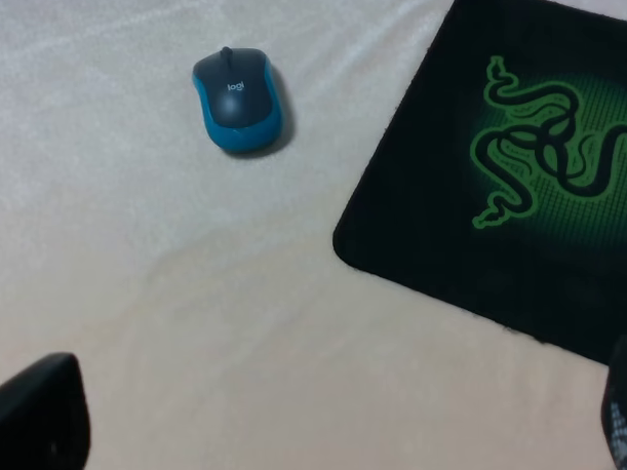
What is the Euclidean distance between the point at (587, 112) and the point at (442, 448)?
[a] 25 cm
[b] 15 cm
[a]

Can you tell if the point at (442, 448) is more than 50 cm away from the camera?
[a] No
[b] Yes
[a]

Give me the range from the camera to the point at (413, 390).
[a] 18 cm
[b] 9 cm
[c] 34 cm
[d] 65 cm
[c]

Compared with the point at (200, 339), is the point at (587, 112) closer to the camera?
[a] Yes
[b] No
[b]

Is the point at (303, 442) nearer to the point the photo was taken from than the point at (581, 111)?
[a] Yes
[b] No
[a]

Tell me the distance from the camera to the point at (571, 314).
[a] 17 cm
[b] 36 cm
[b]

